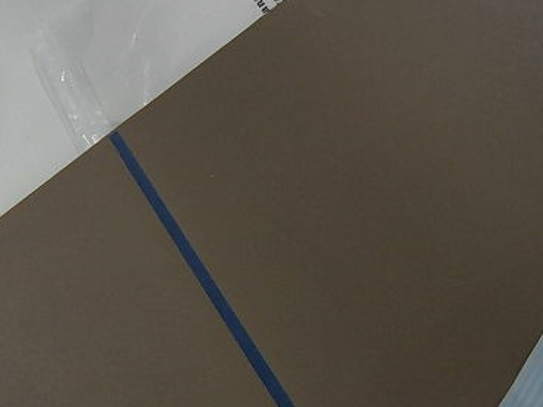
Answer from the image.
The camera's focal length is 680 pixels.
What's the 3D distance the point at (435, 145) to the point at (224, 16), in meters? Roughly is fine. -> ~0.35 m
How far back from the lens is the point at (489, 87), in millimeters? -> The camera is 523 mm from the point at (489, 87).
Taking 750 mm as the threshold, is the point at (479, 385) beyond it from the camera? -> No.
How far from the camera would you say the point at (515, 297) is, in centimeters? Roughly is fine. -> 46 cm or so.
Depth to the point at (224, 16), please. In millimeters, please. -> Roughly 772 mm.
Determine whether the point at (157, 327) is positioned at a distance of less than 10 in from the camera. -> No.
